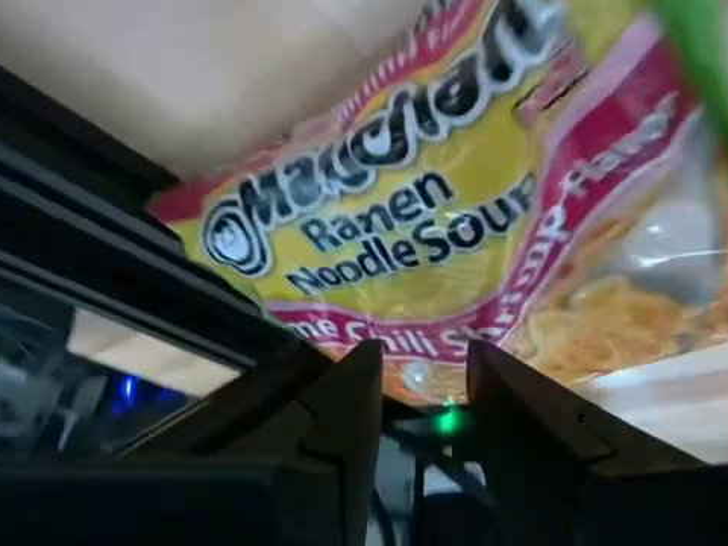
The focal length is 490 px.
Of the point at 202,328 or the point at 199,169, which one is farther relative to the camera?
the point at 202,328

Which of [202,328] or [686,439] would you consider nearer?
[202,328]

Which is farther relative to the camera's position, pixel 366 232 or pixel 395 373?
pixel 395 373

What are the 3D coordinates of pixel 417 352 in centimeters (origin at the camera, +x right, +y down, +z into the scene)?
(1.4, 2.0, 12.7)

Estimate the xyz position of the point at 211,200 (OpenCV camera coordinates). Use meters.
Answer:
(-0.039, -0.018, 0.127)

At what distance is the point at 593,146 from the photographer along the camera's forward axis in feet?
0.29

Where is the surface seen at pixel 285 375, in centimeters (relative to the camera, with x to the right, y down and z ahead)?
(-2.6, 3.5, 16.8)

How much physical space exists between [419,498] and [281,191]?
0.21 meters

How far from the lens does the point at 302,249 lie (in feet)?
0.39

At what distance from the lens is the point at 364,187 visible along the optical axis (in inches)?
4.14

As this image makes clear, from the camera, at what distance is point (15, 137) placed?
128 mm

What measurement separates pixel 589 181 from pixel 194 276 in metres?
0.13

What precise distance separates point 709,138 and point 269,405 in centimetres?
12.9

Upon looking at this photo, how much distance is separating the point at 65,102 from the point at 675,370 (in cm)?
26.0

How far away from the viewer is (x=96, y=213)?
144mm

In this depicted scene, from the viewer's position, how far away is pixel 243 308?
0.18m

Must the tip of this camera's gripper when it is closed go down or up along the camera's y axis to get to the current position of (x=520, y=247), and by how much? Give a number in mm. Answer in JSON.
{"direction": "up", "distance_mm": 24}

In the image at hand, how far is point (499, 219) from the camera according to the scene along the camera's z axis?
9.9cm

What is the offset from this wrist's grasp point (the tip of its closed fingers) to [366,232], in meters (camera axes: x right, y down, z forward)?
(-0.013, -0.028, 0.001)

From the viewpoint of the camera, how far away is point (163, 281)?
0.17 meters

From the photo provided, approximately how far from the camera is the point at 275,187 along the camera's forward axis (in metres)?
0.12

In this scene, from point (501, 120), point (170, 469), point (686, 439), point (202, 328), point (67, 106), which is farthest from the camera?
point (686, 439)

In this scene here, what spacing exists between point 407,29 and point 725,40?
6.5 centimetres

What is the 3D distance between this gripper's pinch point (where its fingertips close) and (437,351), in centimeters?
1.7

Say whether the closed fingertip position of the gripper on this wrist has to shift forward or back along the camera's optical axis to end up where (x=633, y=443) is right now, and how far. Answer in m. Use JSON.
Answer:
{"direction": "back", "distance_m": 0.047}

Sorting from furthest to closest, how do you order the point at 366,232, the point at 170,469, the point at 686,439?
the point at 686,439 → the point at 366,232 → the point at 170,469
